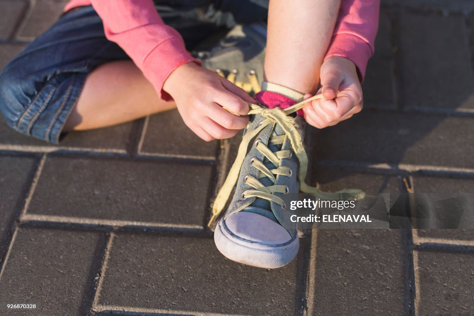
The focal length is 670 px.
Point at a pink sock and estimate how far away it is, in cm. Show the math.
Position in the image: (275, 100)
Edge pixels: (255, 95), (302, 110)
Size in pixels = √((302 − 255)² + (110 − 95)²) = 49 px
Physical size ≈ 5.0 cm
Distance from the camera = focal length × physical size ÷ size in pixels = 670 × 5.0 ÷ 49 = 68.4 cm
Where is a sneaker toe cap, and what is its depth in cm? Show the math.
Position in the image: (257, 229)
Edge pixels: (225, 220), (291, 238)
Size in pixels = √((291 − 225)² + (238 − 220)²) = 68 px
Physical size ≈ 6.5 cm
Distance from the camera = focal length × physical size ÷ size in pixels = 670 × 6.5 ÷ 68 = 64.0 cm
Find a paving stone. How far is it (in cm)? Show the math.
Position in the image: (195, 278)
Edge pixels: (106, 268), (298, 291)
Size in pixels = √((298 − 106)² + (291 − 268)²) = 193 px
Physical size ≈ 19.4 cm
Distance from the camera = focal length × physical size ÷ size in pixels = 670 × 19.4 ÷ 193 = 67.3 cm
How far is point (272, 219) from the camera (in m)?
0.650
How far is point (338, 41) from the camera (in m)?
0.694
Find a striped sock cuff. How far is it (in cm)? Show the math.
Position in the image: (282, 91)
Edge pixels: (261, 84), (302, 97)
Size in pixels = √((302 − 261)² + (97 − 84)²) = 43 px
Physical size ≈ 4.4 cm
Distance from the camera = focal length × physical size ÷ size in pixels = 670 × 4.4 ÷ 43 = 68.6 cm
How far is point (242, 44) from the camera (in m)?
0.815
